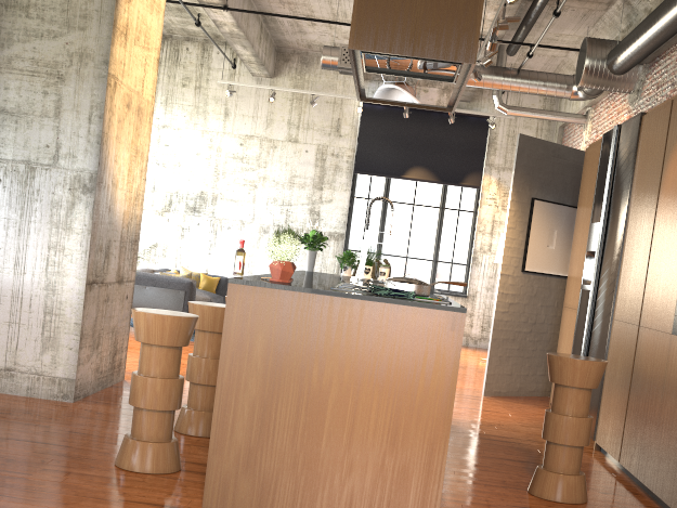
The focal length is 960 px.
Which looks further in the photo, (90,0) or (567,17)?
(567,17)

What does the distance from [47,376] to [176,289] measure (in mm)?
6159

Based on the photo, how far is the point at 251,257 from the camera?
18.9 metres

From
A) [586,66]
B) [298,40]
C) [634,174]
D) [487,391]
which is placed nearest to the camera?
[634,174]

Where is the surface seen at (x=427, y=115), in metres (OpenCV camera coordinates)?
(1.71, -2.65, 18.69)

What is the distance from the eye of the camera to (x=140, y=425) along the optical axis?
579 centimetres

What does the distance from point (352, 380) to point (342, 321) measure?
32 cm

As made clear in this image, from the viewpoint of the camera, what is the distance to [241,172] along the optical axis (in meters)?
18.9

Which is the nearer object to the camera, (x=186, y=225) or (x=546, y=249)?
(x=546, y=249)

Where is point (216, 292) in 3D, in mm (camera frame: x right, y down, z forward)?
(-2078, 668, 16339)

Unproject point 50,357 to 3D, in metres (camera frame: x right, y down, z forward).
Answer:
(-2.32, 0.84, 7.72)

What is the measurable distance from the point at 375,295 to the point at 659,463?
2.77 m

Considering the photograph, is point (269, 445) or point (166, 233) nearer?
point (269, 445)

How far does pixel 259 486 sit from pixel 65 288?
3382 millimetres

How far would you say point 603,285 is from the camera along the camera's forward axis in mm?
9007

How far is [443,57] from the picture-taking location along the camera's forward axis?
502 centimetres

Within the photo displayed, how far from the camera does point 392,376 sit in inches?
195

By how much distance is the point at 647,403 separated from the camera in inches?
279

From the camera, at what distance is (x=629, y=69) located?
12.3 meters

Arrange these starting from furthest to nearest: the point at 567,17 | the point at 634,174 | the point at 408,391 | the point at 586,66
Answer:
the point at 567,17 → the point at 586,66 → the point at 634,174 → the point at 408,391

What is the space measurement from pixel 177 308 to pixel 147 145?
16.5 ft

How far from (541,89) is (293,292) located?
33.9 ft

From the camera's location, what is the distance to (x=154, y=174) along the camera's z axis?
19.0 metres
